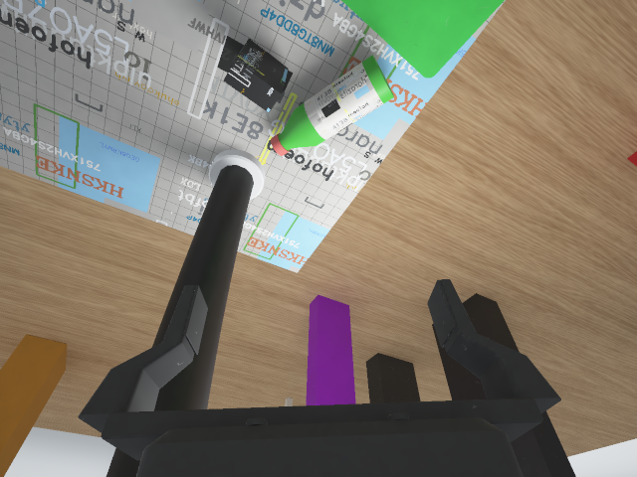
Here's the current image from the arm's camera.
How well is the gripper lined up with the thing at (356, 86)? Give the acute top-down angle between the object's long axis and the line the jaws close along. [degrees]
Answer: 35
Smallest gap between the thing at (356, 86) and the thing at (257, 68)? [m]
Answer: 0.03
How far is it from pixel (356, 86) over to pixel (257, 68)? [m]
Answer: 0.12
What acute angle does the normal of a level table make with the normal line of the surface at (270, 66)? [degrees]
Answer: 90
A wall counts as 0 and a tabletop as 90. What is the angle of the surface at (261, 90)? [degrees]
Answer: 90
